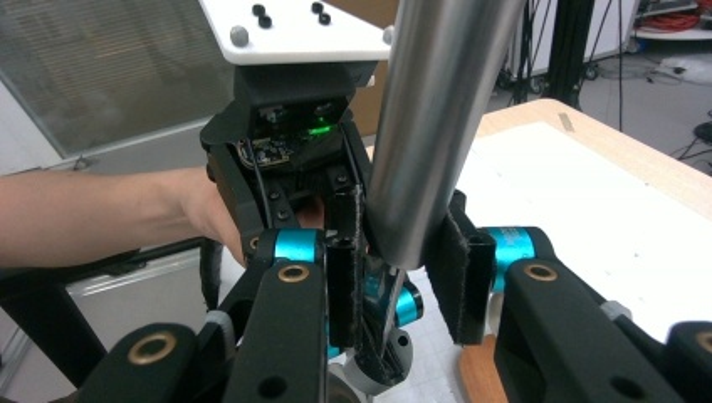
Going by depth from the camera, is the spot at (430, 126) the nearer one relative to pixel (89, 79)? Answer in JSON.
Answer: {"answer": true}
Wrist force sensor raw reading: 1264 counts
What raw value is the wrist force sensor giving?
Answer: 1264 counts
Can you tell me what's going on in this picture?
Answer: A black gripper with bright blue cylindrical parts is at a shiny metal cylinder, while a person's arm reaches in from the left toward another black device, with a white-topped wooden table behind.
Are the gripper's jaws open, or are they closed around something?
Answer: Closed around something
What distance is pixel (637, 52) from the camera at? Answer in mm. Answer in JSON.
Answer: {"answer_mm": 2311}
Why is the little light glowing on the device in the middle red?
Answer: The little glowing light is actually green, not red.
